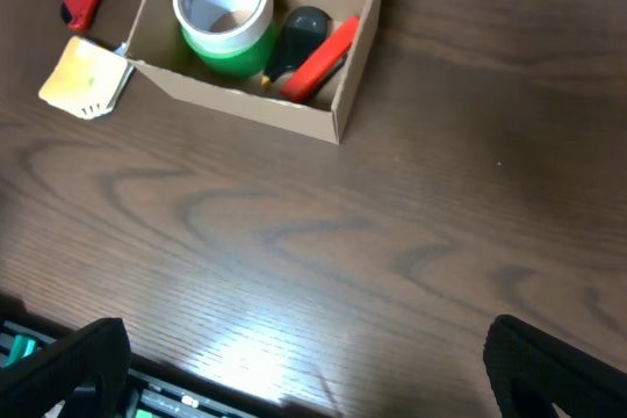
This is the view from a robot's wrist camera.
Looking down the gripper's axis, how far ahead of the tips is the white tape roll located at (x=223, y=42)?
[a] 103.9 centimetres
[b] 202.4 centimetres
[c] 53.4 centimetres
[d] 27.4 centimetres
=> d
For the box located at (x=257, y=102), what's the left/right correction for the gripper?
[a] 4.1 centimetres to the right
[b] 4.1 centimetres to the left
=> b
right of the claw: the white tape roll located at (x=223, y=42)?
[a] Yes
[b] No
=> b
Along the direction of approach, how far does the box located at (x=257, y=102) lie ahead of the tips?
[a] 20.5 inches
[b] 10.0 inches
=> b
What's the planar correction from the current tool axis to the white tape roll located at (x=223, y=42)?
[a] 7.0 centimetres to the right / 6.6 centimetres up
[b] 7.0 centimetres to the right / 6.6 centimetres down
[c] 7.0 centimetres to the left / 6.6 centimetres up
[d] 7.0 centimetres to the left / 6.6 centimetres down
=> c
